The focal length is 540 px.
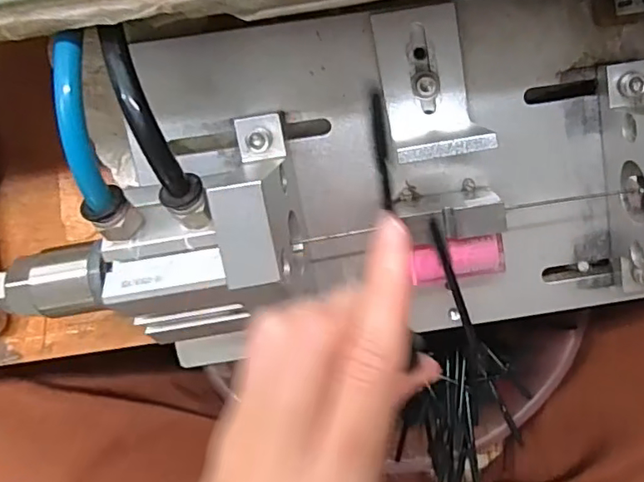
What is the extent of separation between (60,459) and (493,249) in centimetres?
33.1

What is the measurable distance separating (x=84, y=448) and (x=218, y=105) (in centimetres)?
28.0

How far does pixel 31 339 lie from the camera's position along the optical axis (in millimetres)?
329

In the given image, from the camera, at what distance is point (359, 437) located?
15.9 centimetres

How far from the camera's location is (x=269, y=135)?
24.1 cm

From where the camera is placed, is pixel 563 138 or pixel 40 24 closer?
pixel 40 24

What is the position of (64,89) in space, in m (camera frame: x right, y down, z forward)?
(-0.082, -0.051, 0.185)

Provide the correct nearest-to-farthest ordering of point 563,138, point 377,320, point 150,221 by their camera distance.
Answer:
1. point 377,320
2. point 150,221
3. point 563,138

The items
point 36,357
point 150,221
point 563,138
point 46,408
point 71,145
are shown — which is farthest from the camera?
point 46,408

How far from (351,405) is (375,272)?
37 millimetres

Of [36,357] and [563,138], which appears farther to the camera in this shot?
[36,357]

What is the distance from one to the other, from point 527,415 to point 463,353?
7.0cm

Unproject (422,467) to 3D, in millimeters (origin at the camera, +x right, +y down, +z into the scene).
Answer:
(85, 179, 459)

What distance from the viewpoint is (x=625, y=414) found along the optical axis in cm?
39.6

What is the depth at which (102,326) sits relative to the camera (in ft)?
1.073

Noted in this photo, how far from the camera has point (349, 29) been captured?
235mm

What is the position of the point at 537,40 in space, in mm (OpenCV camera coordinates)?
(99, -93, 229)

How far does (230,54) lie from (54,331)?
7.25 inches

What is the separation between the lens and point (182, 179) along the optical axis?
7.64 inches

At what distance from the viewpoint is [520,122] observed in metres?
0.240

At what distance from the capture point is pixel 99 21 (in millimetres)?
174

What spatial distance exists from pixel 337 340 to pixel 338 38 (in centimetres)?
14.3

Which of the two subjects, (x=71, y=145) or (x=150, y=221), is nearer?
(x=71, y=145)
